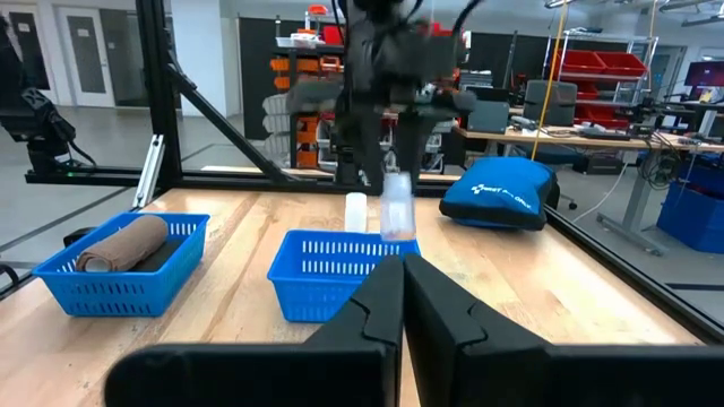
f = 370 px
### If this scene were split into depth-ordered layers for compositing, would the layer for the brown woven roll sit below the layer for the blue pouch?
A: no
B: yes
A

### With image x growing to the right, if the target is the blue pouch and the gripper is at the brown woven roll, is the error (target x minus gripper x) positive or negative?
A: positive
B: negative
A

### Suppose a person claims the blue pouch is farther from the lens than the brown woven roll. Is that person right or wrong?
A: wrong
B: right
B

### If you push the brown woven roll toward the centre of the photo, on which side of it are you, left or right?
A: left
B: right
A

### Is there more horizontal room between the blue pouch and the left edge of the photo than between it and the right edge?
A: yes
B: no
A

